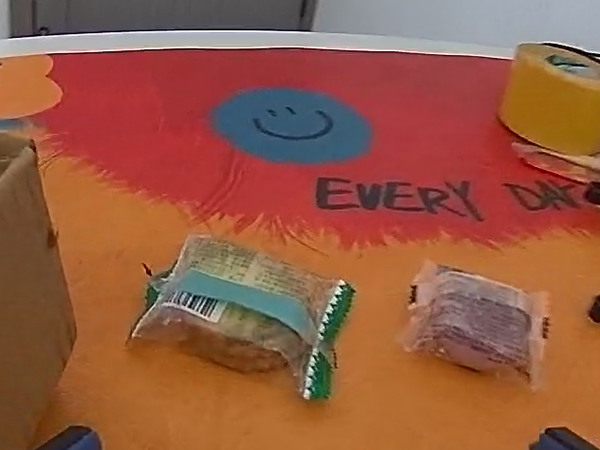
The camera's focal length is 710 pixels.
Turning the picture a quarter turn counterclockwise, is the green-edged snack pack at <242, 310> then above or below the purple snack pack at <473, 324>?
below
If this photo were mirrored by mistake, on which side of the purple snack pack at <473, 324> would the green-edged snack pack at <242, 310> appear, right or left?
right
